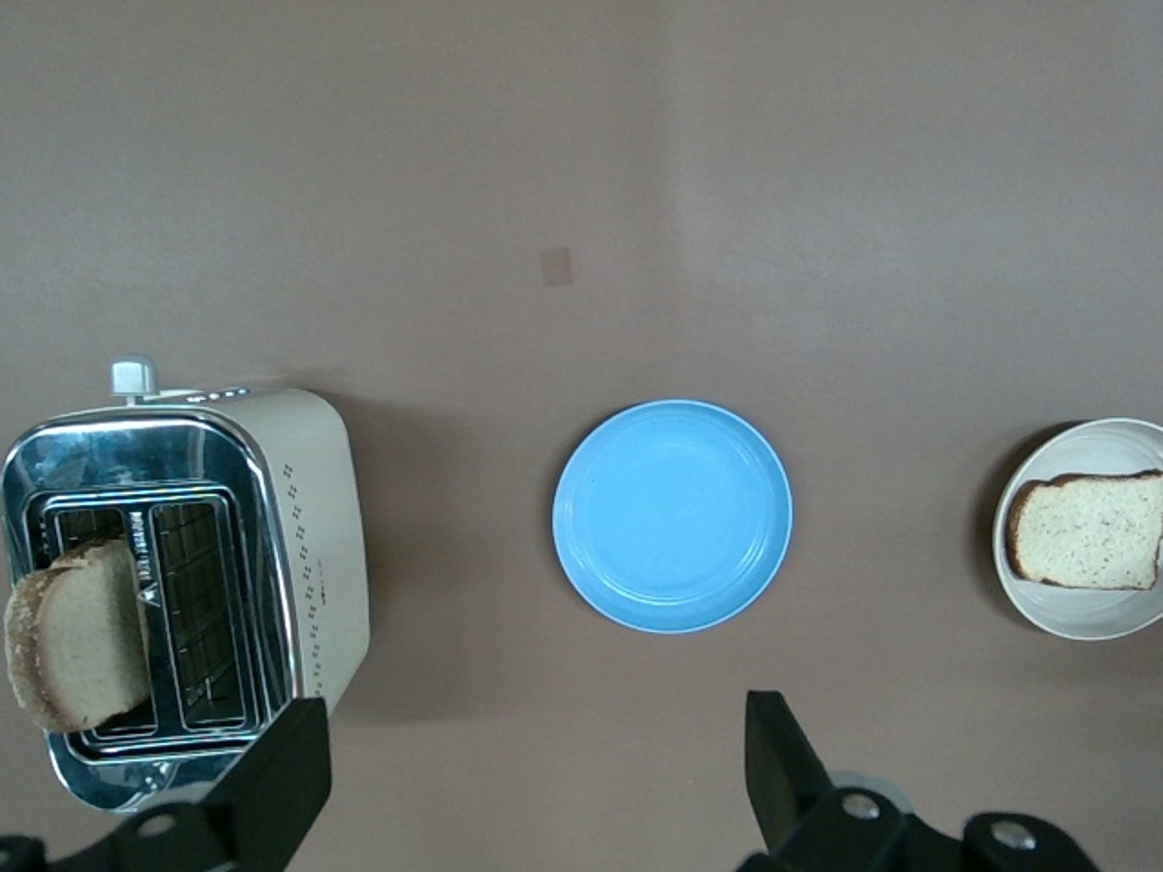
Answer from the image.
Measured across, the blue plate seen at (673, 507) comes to 198 mm.
